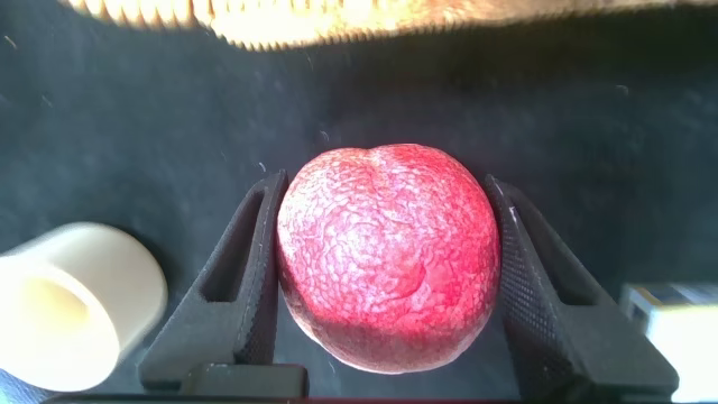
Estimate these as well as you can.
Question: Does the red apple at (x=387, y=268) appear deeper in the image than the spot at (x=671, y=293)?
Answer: no

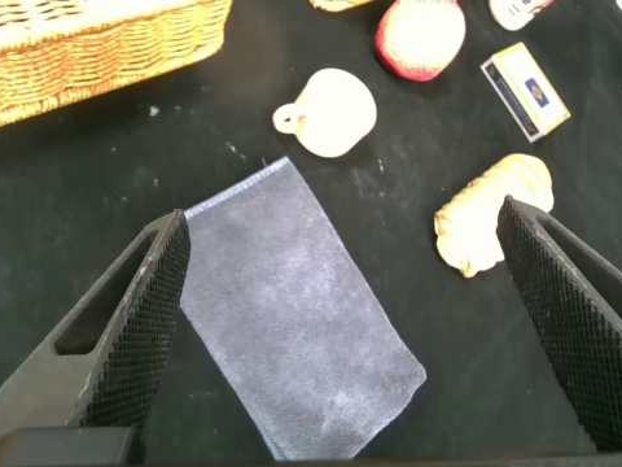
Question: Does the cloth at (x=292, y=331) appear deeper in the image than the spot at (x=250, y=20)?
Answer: no

